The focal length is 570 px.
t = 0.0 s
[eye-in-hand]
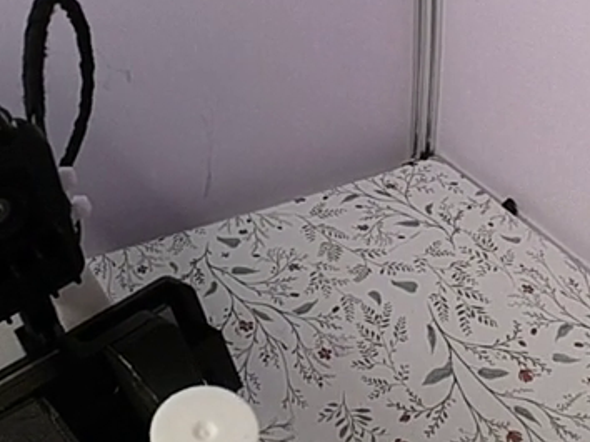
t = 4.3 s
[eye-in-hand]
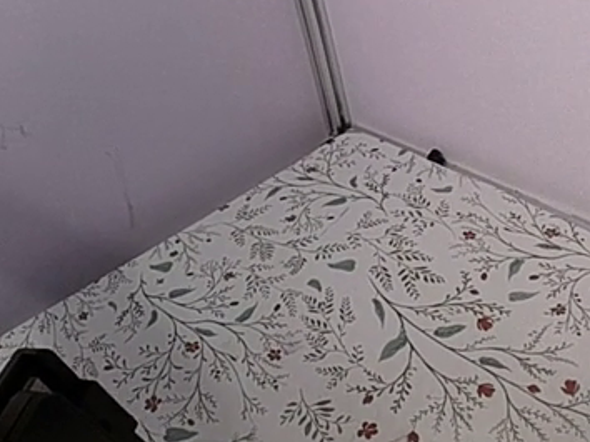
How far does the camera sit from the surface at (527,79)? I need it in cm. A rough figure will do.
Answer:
About 57 centimetres.
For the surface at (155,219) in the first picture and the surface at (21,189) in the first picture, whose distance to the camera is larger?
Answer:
The surface at (155,219) in the first picture, I'd say.
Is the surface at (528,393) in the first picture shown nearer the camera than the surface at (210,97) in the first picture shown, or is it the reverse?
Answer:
The surface at (528,393) in the first picture shown is closer to the camera.
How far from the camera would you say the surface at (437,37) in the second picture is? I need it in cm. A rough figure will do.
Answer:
Its depth is about 65 centimetres.
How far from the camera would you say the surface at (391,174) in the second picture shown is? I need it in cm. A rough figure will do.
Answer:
Maybe 74 centimetres.
